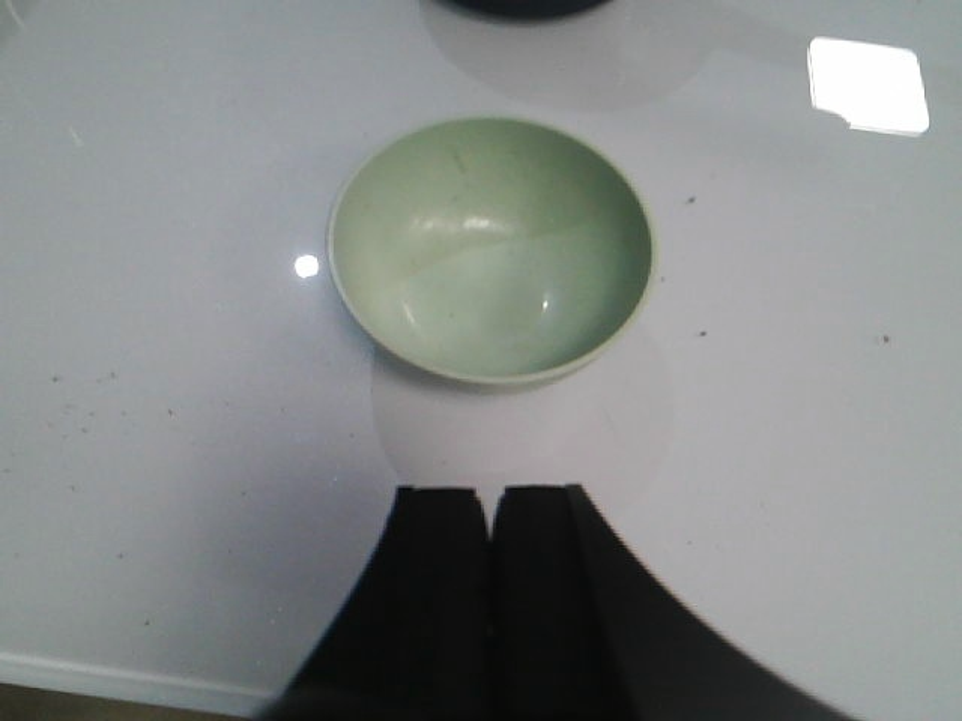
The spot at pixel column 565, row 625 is 21.7 cm above the table.
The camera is 30.4 cm above the table.
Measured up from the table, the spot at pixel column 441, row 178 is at 2.2 cm.
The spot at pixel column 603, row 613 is 21.9 cm above the table.
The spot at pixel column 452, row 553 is 21.0 cm above the table.
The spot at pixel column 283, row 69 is 0.0 cm above the table.
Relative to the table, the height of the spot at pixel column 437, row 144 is 3.9 cm.
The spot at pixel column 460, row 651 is 22.2 cm above the table.
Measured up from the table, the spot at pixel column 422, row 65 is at 0.0 cm.
